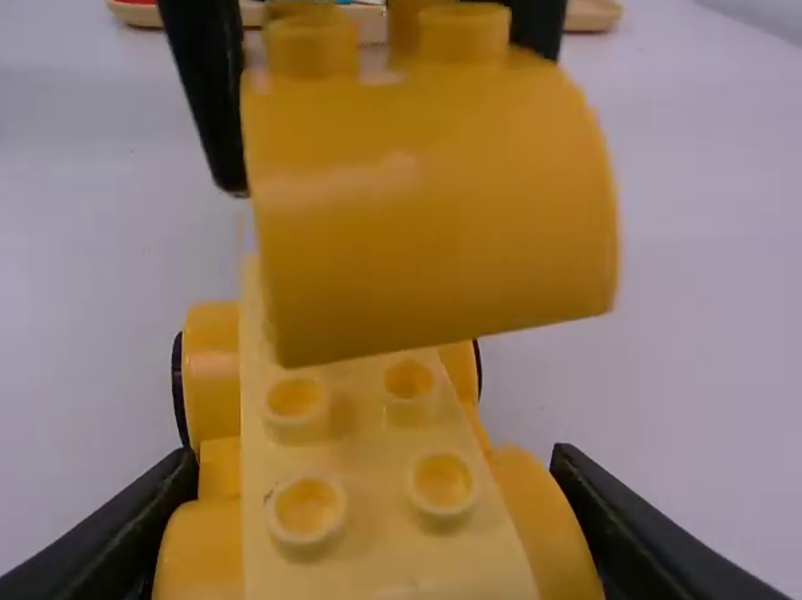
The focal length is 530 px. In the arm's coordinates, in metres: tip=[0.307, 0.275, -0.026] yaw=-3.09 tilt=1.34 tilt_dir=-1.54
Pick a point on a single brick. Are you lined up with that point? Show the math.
Single brick: at (427, 210)
Going straight down, the gripper lands at: (377, 476)
Gap right in the picture ≈ 0.000 m
Gap up in the picture ≈ -0.010 m (measured parallel to the ground, though from here the point appears above the landing spot)
Picture right, in the arm's axes = (cos(yaw), sin(yaw)) = (cos(-3.09), sin(-3.09)) = (-0.999, -0.052)
Picture up, in the arm's axes = (-sin(yaw), cos(yaw)) = (0.052, -0.999)
Move = gap right * picture right + gap up * picture up = 0.000 * (-0.999, -0.052) + (-0.010) * (0.052, -0.999) = (-0.001, 0.010) m
Target = tip + move = (0.307, 0.275) + (-0.001, 0.010) = (0.306, 0.285) m
Length of the move = sqrt((-0.001)^2 + 0.010^2) = 0.010 m
Lined up (within 0.02 m)? 0.010 < 0.02, so yes
